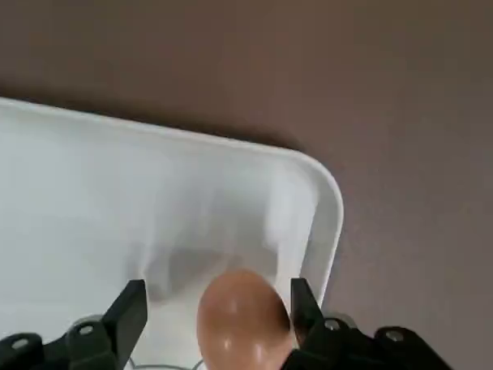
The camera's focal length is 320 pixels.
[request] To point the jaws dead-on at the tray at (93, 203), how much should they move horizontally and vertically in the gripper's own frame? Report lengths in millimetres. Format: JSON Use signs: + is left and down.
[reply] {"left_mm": 60, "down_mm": -42}
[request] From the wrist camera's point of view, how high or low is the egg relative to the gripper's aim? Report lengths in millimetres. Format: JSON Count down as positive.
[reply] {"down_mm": 4}
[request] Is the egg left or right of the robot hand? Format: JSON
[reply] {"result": "right"}
